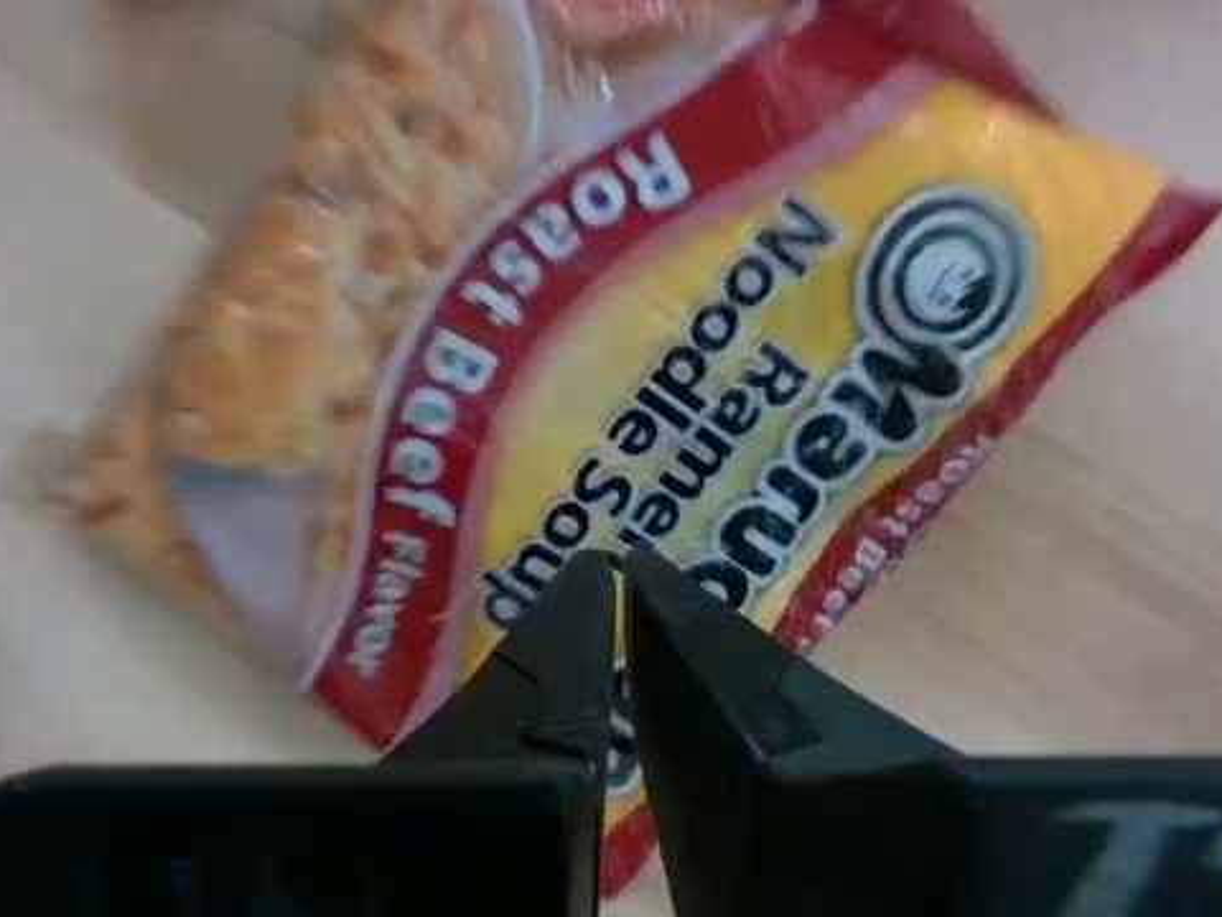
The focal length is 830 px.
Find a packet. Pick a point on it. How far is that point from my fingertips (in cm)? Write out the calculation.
Where the fingertips would meet: at (635, 594), depth ≈ 10.9 cm
Packet: at (719, 355), depth ≈ 11.0 cm
Ahead = object depth - fingertip depth = 11.0 - 10.9 = 0.1 cm
Right of the fingertips ≈ 1.1 cm
Down from the fingertips ≈ -3.1 cm
Straight-line distance = √(ahead² + right² + down²) = √(0.1² + 1.1² + (-3.1)²) = 3.3 cm
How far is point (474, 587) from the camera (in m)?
0.12
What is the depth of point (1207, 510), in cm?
13.2
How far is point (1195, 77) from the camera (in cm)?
12.9
